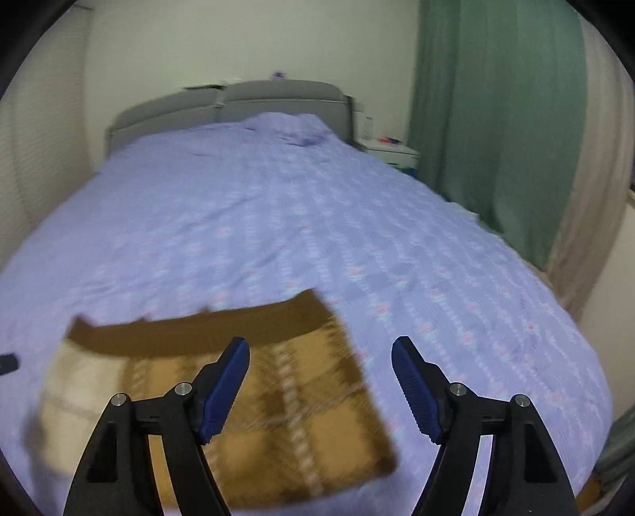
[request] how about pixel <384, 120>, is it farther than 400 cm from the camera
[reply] no
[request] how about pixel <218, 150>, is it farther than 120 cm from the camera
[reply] no
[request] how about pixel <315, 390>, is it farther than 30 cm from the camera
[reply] no
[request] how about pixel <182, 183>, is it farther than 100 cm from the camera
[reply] no
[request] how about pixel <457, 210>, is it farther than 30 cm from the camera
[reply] yes
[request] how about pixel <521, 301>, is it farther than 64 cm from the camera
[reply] no
